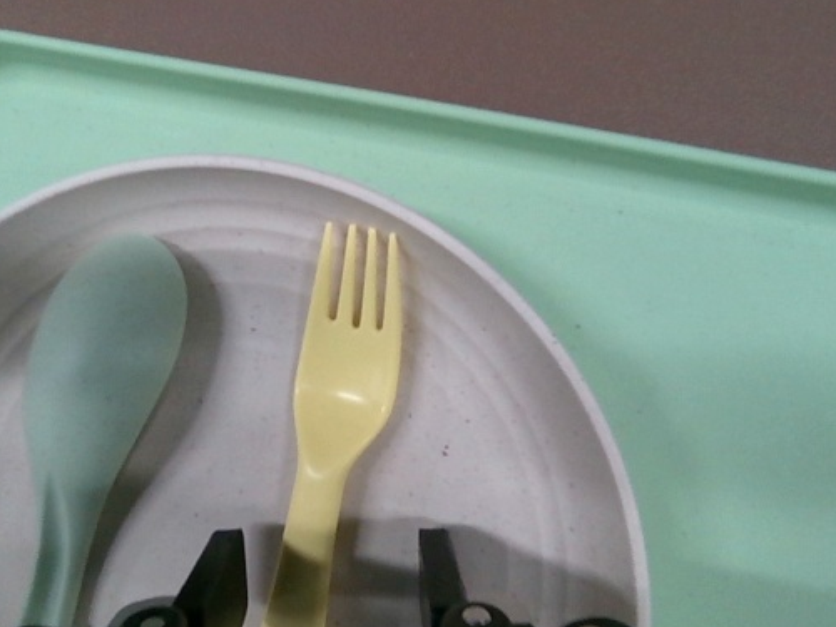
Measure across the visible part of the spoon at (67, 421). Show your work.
Actual size ~ 2.7 cm
Edge pixels: (23, 404), (131, 447)
Apparent size = sqrt((131 - 23)**2 + (447 - 404)**2) = 116 px
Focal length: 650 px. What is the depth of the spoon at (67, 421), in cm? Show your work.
Depth = focal length * actual size / apparent size = 650 * 2.7 / 116 = 15.1 cm
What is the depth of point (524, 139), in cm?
15.4
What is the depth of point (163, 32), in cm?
17.5
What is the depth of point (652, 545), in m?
0.159
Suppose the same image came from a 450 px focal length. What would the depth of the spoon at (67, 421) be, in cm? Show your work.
Depth = focal length * actual size / apparent size = 450 * 2.7 / 116 = 10.5 cm
